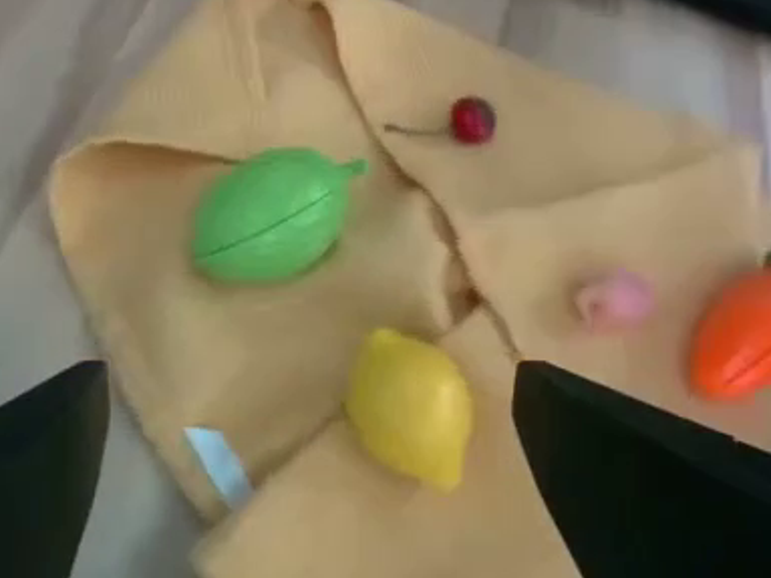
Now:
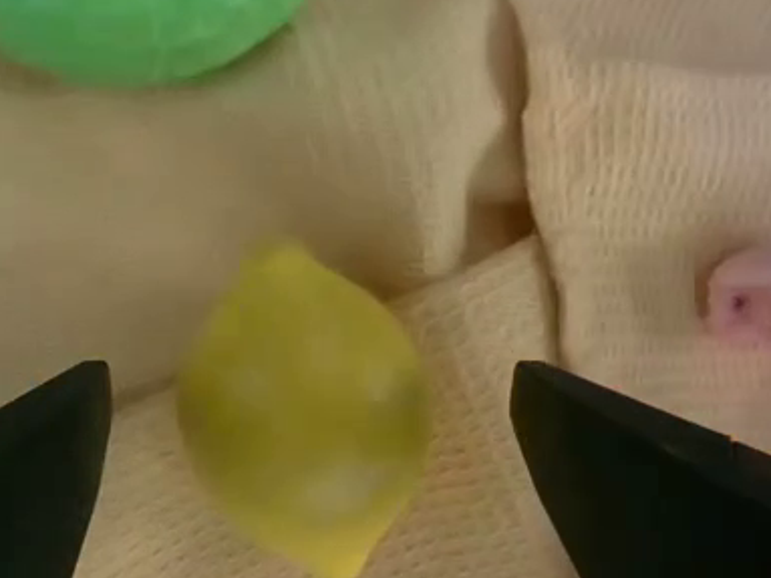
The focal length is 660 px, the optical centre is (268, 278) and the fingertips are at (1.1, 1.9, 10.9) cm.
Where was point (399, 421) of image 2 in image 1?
[457, 394]
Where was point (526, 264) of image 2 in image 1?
[483, 316]
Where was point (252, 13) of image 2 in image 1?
[327, 235]
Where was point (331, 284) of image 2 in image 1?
[407, 342]
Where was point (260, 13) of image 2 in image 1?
[330, 234]
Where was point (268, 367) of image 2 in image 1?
[393, 382]
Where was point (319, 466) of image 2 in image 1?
[428, 424]
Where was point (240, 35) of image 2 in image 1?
[323, 245]
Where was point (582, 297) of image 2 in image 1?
[517, 324]
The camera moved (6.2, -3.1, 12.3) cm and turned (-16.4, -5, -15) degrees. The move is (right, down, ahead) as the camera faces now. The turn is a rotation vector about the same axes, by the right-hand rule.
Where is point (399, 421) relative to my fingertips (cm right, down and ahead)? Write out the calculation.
Match in image 1: (457, 394)
Lens distortion: small
Corrected for the turn = (457, 394) rotated by (16.4, 5, 15) degrees = (504, 259)
Shift in y = 259 − 421 = -162 px
Pixels from centre = 259 − 278 = -19 px
Depth = (focal length × move down − pixels from centre × move ahead) ÷ shift = (660 × (-3.1) − (-19) × 12.3) ÷ (-162) = (-2046 − (-233.7)) ÷ (-162) = -1812.3 ÷ (-162) = 11.2 cm
Right of the camera = (x − centre x) × depth ÷ focal length = (399 − 268) × 11.2 ÷ 660 = 2.2 cm
Down from the camera = (y − centre y) × depth ÷ focal length = (421 − 278) × 11.2 ÷ 660 = 2.4 cm
From the fingertips = (right, down, depth) − fingertips = (2.2, 2.4, 11.2) − (1.1, 1.9, 10.9) = (1.1, 0.5, 0.3) cm
Is that point where the fingertips would close? yes
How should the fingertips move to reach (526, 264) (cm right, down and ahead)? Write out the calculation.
Match in image 1: (483, 316)
Lens distortion: small
Corrected for the turn = (483, 316) rotated by (16.4, 5, 15) degrees = (559, 190)
Shift in y = 190 − 264 = -74 px
Pixels from centre = 190 − 278 = -88 px
Depth = (focal length × move down − pixels from centre × move ahead) ÷ shift = (660 × (-3.1) − (-88) × 12.3) ÷ (-74) = (-2046 − (-1082.4)) ÷ (-74) = -963.6 ÷ (-74) = 13.0 cm
Right of the camera = (x − centre x) × depth ÷ focal length = (526 − 268) × 13.0 ÷ 660 = 5.1 cm
Down from the camera = (y − centre y) × depth ÷ focal length = (264 − 278) × 13.0 ÷ 660 = -0.3 cm
From the fingertips = (right, down, depth) − fingertips = (5.1, -0.3, 13.0) − (1.1, 1.9, 10.9) = (4.0, -2.2, 2.1) cm
Is that point where the fingertips would close? no
